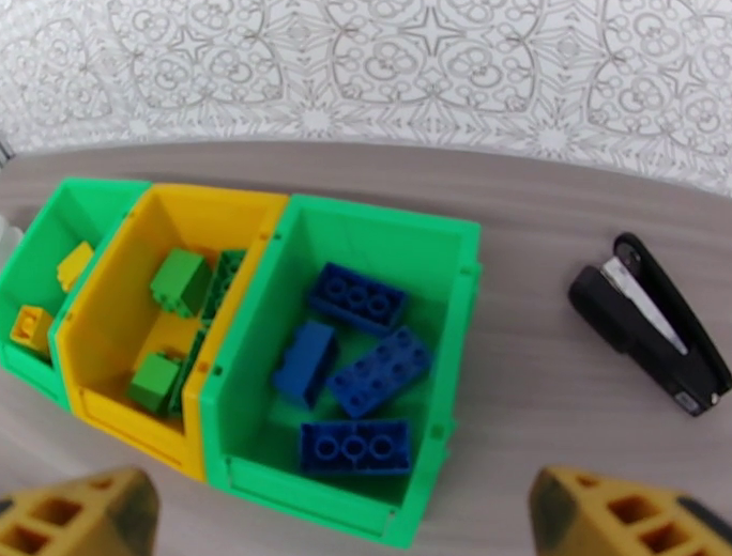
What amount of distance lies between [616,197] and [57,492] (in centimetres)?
43.5

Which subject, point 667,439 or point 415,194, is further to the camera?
point 415,194

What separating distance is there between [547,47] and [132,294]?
1.292 feet

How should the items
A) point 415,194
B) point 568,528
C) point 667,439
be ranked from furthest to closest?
point 415,194 > point 667,439 > point 568,528

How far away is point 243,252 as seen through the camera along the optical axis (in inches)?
12.90

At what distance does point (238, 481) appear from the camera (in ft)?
0.726

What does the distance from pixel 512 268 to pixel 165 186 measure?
268 millimetres

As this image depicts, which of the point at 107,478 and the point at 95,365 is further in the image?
the point at 95,365

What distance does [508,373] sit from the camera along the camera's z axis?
28.4 centimetres

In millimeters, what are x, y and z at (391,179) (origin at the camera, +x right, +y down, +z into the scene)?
(22, -88, 393)

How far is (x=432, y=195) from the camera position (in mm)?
379

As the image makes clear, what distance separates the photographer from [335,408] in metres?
0.277

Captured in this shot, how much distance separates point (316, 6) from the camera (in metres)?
0.341

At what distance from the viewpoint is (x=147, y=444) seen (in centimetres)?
23.9

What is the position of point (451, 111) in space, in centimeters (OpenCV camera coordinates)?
(8.3, -16.1, 40.8)

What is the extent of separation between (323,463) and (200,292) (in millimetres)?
161

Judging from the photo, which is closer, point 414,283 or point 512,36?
point 414,283

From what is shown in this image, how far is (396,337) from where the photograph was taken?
277mm

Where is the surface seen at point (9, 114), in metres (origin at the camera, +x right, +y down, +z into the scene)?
(-0.570, -0.264, 0.496)

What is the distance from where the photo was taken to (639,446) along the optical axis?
0.790 feet

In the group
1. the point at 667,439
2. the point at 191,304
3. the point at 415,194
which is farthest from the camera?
the point at 415,194

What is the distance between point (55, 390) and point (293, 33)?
0.367m

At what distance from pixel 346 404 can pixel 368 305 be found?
0.225ft
